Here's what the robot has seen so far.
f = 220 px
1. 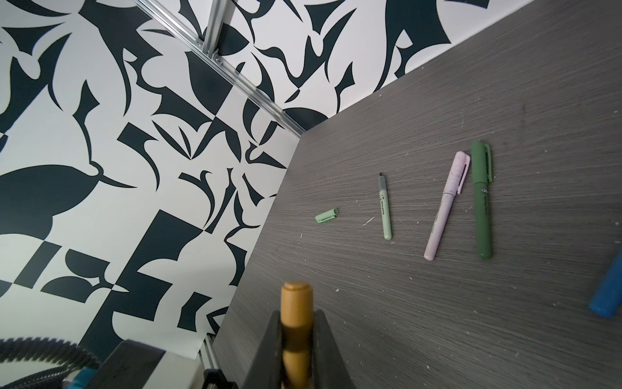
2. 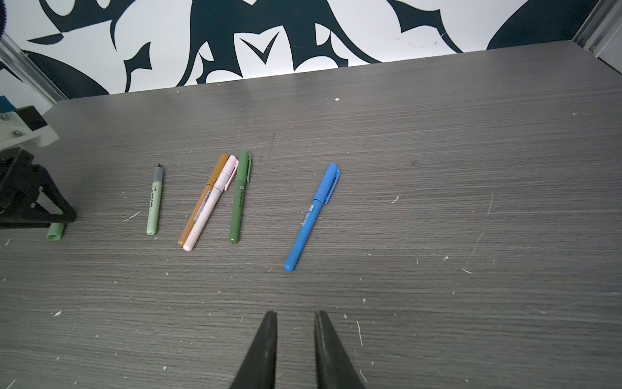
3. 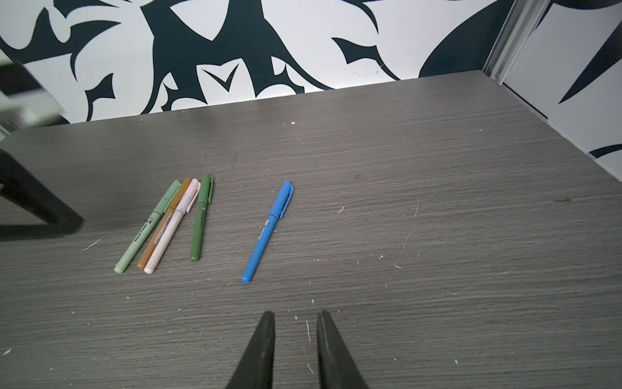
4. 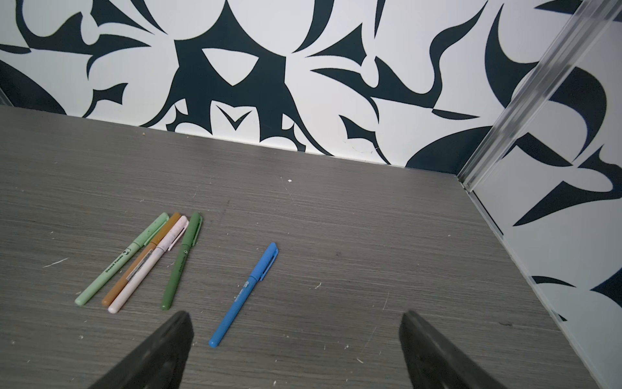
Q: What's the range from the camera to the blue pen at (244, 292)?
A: Approximately 27.4 cm.
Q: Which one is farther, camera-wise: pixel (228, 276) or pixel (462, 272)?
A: Pixel (462, 272).
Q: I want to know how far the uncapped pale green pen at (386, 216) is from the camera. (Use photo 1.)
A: Approximately 33.1 cm.
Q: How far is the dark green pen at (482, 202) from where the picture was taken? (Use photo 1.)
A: Approximately 23.5 cm.
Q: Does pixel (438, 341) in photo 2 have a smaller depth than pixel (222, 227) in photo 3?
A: Yes.
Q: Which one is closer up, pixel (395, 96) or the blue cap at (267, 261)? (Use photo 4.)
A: The blue cap at (267, 261).
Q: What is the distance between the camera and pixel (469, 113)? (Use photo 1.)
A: Approximately 30.9 cm.
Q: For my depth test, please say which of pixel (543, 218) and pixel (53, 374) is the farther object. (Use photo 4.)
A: Pixel (543, 218).
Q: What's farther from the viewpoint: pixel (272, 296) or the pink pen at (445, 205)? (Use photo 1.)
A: Pixel (272, 296).
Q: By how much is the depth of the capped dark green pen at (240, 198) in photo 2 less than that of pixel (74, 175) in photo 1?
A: 27.1 cm.
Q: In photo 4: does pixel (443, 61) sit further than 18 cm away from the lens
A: Yes.
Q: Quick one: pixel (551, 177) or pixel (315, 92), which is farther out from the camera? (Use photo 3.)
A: Pixel (315, 92).
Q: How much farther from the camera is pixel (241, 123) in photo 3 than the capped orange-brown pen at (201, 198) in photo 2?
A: 16.1 cm.
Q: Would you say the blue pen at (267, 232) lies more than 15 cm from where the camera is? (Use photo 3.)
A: Yes.
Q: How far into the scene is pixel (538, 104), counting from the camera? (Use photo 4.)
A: Approximately 42.3 cm.
